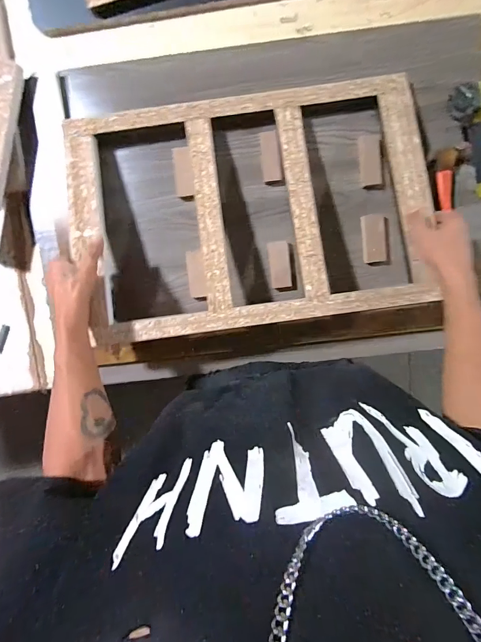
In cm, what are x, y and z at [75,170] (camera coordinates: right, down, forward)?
(-26.4, -24.0, 57.8)

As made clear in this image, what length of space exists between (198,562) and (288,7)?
2.536 feet

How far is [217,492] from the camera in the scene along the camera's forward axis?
0.26 metres

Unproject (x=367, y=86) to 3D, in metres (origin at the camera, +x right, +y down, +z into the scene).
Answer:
(0.202, -0.373, 0.576)

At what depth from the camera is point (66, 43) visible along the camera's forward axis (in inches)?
23.75

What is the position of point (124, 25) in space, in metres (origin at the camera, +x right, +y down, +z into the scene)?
(-0.194, -0.493, 0.604)

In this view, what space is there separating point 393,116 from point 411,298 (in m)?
0.29

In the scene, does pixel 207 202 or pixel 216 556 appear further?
pixel 207 202

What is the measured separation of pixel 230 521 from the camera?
9.16 inches

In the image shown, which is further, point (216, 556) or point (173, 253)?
point (173, 253)

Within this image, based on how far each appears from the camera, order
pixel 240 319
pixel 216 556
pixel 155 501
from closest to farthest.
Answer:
pixel 216 556, pixel 155 501, pixel 240 319

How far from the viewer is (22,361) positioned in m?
0.68

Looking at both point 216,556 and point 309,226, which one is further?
point 309,226

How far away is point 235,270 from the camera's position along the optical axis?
0.65 metres

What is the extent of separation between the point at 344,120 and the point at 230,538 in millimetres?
632

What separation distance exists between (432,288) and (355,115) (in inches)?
12.33

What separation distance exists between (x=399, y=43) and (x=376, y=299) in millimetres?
415

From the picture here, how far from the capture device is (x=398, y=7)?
0.61 metres

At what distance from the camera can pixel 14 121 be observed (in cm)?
58.7

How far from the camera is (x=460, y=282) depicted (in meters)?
0.48

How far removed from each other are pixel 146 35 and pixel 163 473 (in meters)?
0.69

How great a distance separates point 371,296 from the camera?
1.800 ft

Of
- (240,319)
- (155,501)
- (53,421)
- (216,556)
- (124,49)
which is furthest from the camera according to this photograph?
(124,49)
